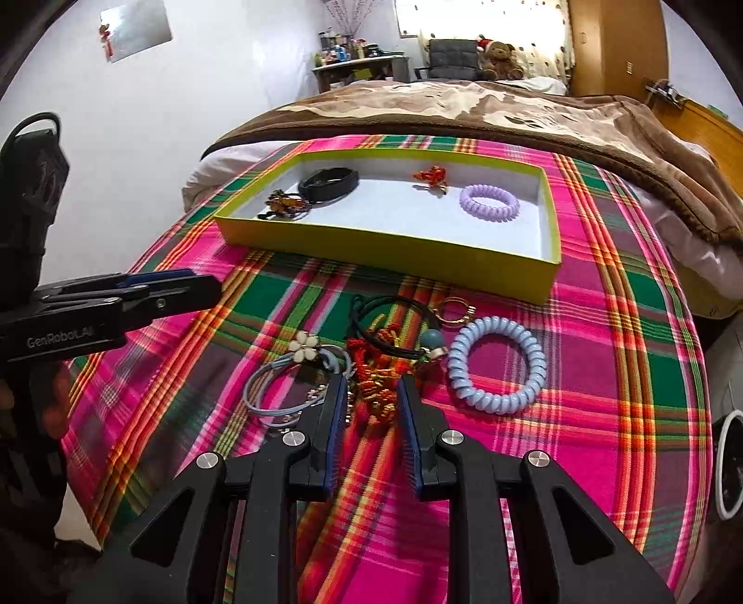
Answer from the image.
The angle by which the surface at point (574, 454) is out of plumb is 90 degrees.
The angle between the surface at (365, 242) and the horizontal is 83 degrees.
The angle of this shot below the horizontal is 48 degrees.
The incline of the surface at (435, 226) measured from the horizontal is 1 degree.
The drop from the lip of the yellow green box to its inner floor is 3.1 centimeters.
